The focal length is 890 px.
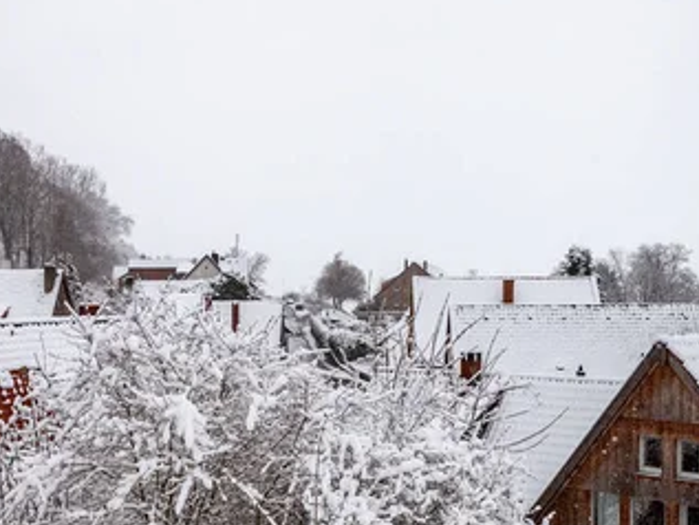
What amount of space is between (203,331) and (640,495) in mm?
8766

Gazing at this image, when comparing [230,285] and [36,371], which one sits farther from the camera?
[230,285]

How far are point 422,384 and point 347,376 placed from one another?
66cm

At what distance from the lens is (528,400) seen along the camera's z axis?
16.0 m

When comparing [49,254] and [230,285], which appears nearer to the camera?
[230,285]

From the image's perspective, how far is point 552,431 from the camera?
594 inches

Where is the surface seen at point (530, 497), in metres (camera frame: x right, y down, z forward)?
(2.80, 3.65, 13.51)

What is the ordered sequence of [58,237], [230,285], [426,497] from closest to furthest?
[426,497]
[230,285]
[58,237]

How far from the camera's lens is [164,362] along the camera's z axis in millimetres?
5961

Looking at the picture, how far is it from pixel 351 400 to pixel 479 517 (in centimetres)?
136

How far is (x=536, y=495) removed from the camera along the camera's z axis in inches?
536

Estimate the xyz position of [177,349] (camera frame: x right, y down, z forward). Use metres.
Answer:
(-1.15, 0.59, 6.12)

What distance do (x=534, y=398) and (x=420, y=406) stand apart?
944 centimetres

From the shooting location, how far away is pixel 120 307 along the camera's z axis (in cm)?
783

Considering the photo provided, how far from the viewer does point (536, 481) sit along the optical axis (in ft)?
45.6

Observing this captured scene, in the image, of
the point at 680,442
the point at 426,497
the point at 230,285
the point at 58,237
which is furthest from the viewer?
the point at 58,237

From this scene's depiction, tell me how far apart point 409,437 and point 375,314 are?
1839 mm

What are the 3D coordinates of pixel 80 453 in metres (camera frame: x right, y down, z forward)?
(-1.75, 1.25, 5.98)

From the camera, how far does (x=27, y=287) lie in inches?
1542

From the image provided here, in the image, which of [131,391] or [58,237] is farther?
[58,237]

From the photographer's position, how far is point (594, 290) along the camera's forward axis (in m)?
35.7

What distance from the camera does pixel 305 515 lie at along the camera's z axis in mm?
5777

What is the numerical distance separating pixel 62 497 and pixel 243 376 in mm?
1431
